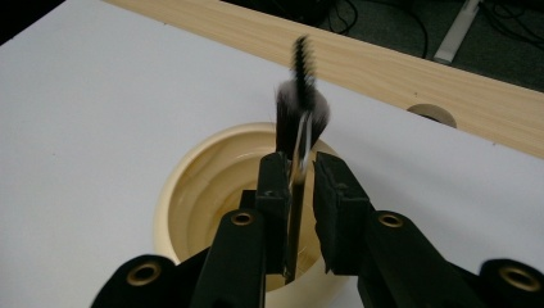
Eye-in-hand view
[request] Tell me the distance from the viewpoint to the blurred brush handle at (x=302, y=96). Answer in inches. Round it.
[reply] 4
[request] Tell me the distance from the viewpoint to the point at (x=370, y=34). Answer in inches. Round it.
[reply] 50
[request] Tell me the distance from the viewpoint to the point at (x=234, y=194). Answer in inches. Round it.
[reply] 7
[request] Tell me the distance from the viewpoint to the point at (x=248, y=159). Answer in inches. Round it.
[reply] 7
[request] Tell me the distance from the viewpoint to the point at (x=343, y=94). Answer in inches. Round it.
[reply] 11
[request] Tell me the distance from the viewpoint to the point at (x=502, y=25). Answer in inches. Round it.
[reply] 46
